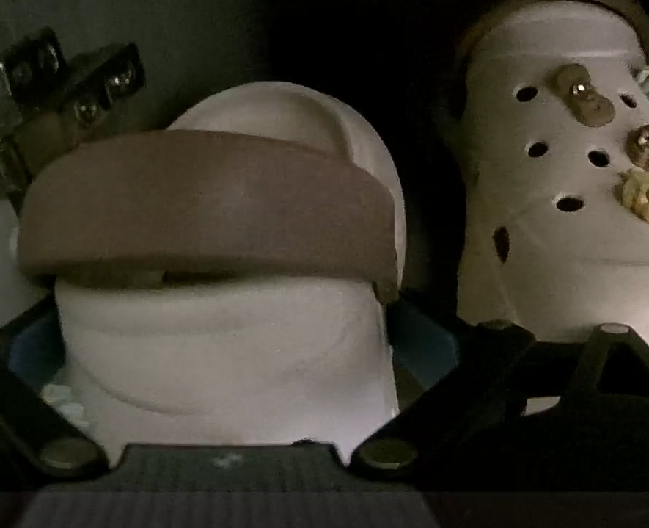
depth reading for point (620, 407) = 6.6 cm
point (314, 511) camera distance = 5.1 cm
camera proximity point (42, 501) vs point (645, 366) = point (42, 501)
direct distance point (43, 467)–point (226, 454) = 2.2 cm
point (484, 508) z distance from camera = 5.2 cm
